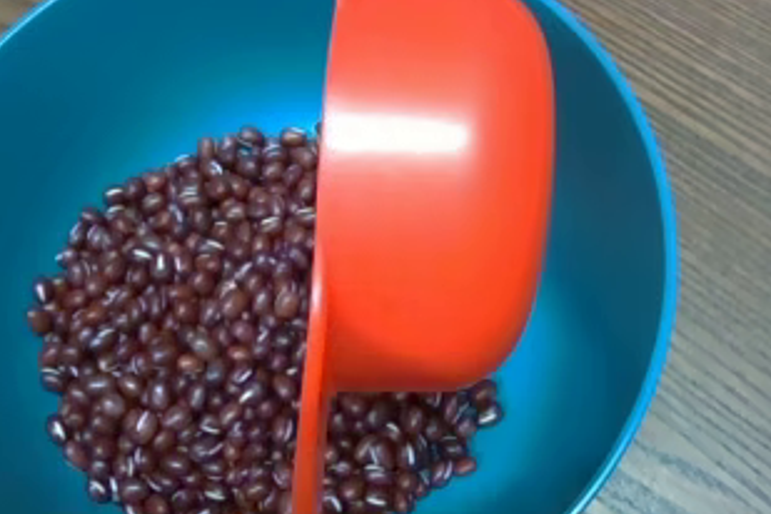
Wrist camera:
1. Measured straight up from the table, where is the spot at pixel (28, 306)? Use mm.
approx. 59 mm
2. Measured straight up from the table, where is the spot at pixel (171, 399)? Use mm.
approx. 60 mm
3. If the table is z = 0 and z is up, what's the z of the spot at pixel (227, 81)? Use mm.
approx. 60 mm
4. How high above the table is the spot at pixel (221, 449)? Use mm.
approx. 56 mm
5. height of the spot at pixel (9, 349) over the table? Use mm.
approx. 64 mm
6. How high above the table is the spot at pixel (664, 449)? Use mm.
approx. 0 mm
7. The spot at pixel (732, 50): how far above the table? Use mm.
approx. 0 mm
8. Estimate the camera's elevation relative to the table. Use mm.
approx. 252 mm
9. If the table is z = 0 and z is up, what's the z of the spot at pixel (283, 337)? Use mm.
approx. 59 mm
